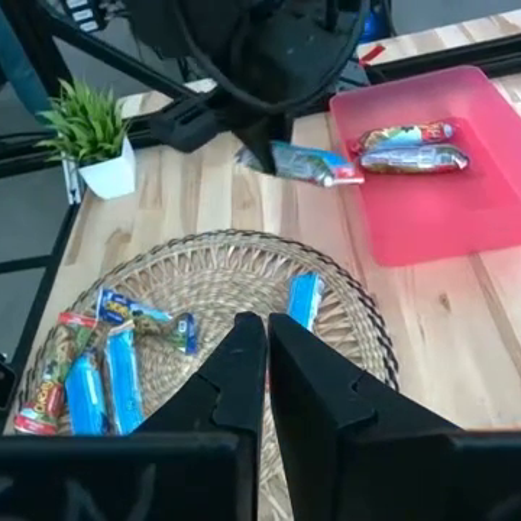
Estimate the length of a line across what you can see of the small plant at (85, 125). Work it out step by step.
Physical size ≈ 10.4 cm
Edges: (44, 112), (123, 137)
Apparent size = √((123 - 44)² + (137 - 112)²) = 83 px
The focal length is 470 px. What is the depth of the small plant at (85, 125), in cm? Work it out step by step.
Distance = focal length × physical size / apparent size = 470 × 10.4 / 83 = 58.9 cm
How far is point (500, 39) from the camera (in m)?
0.697
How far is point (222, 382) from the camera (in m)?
0.072
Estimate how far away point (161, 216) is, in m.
0.635
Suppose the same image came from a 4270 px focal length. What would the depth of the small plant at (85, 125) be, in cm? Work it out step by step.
Distance = focal length × physical size / apparent size = 4270 × 10.4 / 83 = 535.0 cm
